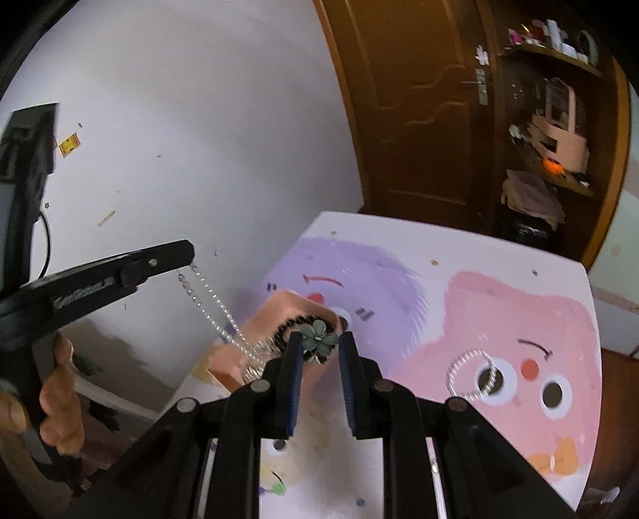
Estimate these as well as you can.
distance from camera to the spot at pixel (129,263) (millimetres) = 97
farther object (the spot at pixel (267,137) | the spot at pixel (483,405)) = spot at pixel (267,137)
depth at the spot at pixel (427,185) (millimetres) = 1335
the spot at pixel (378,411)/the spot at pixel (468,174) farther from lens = spot at pixel (468,174)
